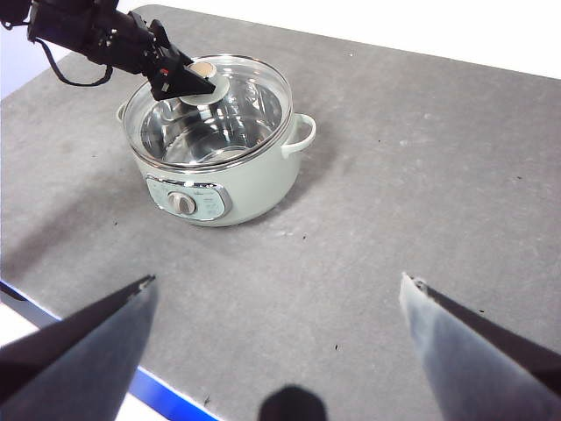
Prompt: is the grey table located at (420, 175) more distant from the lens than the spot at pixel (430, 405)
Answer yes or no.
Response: Yes.

